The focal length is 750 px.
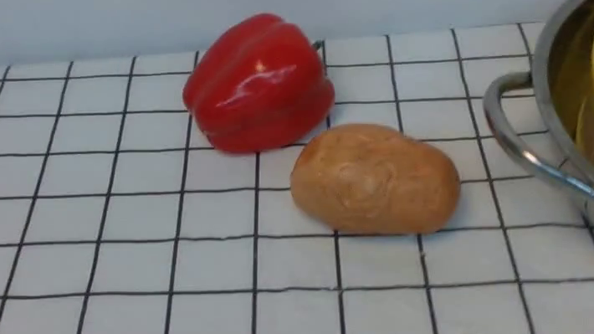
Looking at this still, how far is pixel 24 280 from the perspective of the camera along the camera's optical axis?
42.0 centimetres

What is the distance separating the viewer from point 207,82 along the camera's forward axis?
466 millimetres

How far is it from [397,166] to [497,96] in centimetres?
6.1

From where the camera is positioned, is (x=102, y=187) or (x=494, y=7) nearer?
(x=102, y=187)

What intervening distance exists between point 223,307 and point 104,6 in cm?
25.9

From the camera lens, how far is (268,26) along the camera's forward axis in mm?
466

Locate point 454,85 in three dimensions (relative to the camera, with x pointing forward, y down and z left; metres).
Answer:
(0.525, -0.055, -0.107)

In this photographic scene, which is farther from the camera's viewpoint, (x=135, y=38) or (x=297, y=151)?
(x=135, y=38)

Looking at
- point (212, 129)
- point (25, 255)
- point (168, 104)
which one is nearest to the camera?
point (25, 255)

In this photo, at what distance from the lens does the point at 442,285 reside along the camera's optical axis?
0.406 m

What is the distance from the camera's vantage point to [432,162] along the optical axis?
1.322 feet

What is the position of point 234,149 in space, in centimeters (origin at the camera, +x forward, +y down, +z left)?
(48.2, -1.1, 4.0)

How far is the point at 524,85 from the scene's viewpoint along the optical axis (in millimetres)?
421

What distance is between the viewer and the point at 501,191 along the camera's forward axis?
0.453 meters

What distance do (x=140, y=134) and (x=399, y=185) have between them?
19.4 centimetres

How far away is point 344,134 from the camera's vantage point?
411 millimetres

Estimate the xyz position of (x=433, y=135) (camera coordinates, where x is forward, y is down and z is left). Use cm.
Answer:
(49.1, -2.0, -8.7)

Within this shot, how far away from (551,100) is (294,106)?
147 millimetres

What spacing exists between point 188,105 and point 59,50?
15.2 cm

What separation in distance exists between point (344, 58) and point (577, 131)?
179mm

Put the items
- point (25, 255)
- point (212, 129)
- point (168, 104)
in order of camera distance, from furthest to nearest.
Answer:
point (168, 104)
point (212, 129)
point (25, 255)

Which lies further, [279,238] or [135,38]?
[135,38]

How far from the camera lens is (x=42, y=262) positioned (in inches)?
16.88
